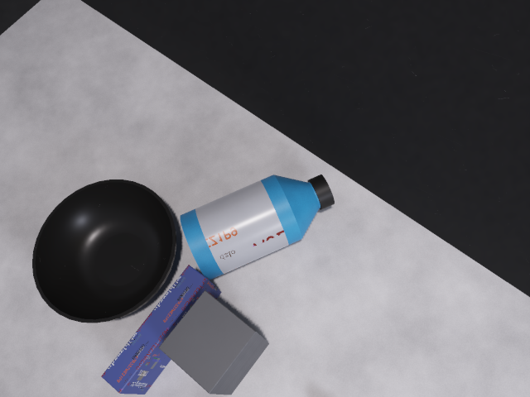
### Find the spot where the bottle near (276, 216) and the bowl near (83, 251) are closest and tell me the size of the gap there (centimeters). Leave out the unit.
0.8

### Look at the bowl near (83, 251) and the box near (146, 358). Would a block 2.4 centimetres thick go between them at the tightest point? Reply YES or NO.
NO

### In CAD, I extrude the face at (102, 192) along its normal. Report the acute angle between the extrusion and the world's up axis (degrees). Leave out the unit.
69

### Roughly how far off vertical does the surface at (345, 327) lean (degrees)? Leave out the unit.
90

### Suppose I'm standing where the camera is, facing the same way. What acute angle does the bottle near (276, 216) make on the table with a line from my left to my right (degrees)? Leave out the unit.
23

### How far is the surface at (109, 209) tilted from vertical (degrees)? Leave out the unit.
44

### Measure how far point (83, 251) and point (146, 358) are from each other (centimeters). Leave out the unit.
14.9

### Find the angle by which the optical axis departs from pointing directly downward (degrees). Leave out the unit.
24

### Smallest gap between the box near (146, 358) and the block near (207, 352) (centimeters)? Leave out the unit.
1.1

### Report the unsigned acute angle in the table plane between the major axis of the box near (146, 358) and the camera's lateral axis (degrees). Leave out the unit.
53

